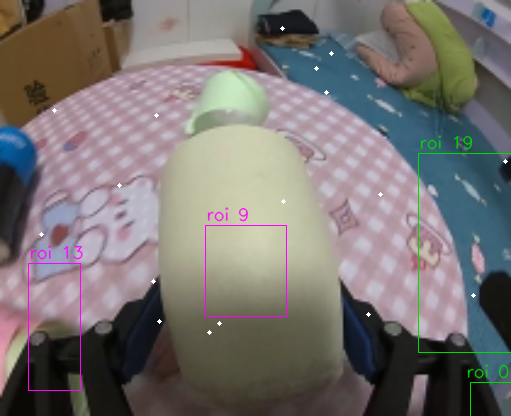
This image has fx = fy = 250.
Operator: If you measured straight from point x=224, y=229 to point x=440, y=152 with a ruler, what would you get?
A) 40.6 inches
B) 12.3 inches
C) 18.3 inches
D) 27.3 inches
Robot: A)
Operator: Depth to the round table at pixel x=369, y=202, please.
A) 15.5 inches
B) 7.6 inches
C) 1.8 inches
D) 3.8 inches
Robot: B)
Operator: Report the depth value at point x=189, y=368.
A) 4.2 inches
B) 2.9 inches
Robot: B)
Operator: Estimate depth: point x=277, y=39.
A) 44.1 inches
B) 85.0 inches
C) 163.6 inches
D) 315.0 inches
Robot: A)
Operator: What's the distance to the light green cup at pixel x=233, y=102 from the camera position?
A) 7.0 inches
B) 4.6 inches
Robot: A)
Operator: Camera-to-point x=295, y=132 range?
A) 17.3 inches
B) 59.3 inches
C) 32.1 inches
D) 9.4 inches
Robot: D)
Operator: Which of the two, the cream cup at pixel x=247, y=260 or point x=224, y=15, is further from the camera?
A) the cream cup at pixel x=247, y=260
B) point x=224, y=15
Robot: B)
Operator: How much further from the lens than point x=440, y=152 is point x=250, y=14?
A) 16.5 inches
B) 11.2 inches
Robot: A)
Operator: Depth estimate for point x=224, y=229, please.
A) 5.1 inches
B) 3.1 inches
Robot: B)
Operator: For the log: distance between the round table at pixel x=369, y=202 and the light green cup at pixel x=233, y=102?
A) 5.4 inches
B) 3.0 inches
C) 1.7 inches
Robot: A)
